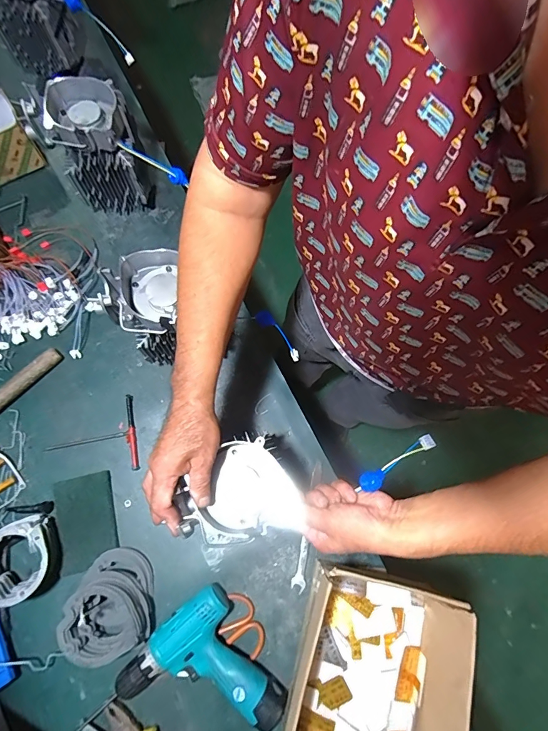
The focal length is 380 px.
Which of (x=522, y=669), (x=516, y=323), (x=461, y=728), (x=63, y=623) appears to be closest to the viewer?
(x=516, y=323)

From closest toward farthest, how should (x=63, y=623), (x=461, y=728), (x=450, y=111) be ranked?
(x=450, y=111) → (x=461, y=728) → (x=63, y=623)

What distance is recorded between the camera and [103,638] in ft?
1.845

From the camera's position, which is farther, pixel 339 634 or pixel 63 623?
pixel 339 634

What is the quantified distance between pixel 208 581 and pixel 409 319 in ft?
1.765

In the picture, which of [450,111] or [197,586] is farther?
[197,586]

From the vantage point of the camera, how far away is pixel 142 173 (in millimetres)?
785

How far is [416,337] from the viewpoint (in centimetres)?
33.1

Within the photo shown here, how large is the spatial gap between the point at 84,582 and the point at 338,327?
0.549m

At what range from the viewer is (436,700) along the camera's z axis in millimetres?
522

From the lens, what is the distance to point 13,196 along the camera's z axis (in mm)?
784

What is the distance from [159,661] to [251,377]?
1.465 ft

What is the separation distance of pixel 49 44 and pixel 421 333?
0.983 meters

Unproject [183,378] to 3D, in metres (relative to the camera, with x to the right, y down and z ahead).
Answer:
(-0.100, 0.015, 0.424)

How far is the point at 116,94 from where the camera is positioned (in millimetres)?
603

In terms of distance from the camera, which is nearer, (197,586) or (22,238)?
(197,586)

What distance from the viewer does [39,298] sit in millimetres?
698

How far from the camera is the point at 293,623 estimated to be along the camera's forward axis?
605 millimetres

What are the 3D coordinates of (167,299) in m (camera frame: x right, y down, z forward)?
(-0.149, -0.092, 0.534)

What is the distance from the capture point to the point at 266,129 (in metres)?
0.276

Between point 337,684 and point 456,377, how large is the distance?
50.3 cm

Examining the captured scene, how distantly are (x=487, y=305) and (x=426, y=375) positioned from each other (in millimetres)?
142

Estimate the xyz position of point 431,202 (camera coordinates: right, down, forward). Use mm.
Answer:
(85, -88, 207)
